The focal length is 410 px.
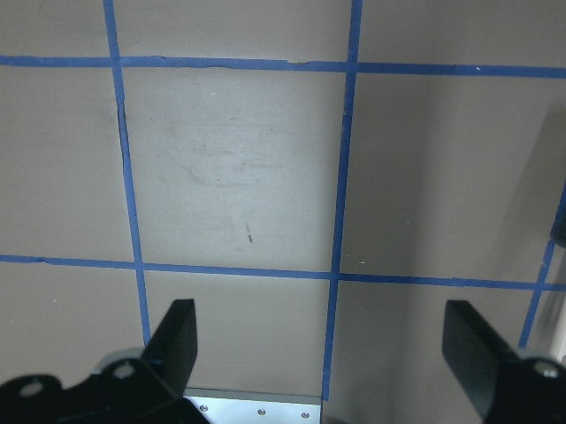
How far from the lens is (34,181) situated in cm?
47.2

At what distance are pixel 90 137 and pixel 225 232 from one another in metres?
0.180

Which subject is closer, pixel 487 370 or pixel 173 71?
pixel 487 370

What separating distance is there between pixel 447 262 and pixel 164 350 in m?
0.428

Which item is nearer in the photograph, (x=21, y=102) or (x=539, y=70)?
(x=539, y=70)

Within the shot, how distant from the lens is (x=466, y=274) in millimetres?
483

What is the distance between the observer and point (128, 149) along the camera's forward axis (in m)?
0.452

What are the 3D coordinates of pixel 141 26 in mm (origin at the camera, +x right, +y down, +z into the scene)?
(-146, -183, 407)

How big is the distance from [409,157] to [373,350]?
253mm

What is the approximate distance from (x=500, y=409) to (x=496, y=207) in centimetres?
40.1

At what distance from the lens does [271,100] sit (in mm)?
425

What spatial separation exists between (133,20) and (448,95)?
321 millimetres

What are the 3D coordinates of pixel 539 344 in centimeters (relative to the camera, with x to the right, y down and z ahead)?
(31.0, 16.7, 51.1)

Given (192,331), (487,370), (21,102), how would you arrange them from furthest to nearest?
1. (21,102)
2. (192,331)
3. (487,370)

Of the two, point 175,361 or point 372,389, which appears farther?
point 372,389

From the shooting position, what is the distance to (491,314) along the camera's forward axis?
0.500 m

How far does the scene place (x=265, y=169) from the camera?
0.451 meters

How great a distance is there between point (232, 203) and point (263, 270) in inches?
3.61

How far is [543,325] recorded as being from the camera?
0.501 meters

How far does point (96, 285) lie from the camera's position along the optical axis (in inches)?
20.42

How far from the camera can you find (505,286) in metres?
0.486

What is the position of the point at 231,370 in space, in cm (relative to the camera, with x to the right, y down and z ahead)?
(-7.9, 21.4, 55.4)

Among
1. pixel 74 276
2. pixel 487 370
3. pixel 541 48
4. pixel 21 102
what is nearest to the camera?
pixel 487 370
